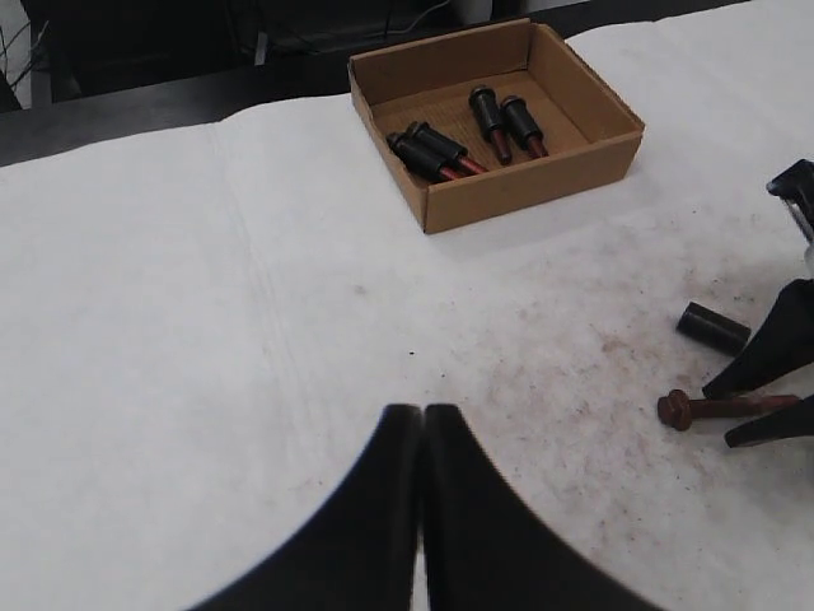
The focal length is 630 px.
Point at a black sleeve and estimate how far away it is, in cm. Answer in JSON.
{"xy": [712, 326], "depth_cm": 34.0}
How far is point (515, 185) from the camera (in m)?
0.395
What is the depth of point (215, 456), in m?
0.306
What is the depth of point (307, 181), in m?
0.432
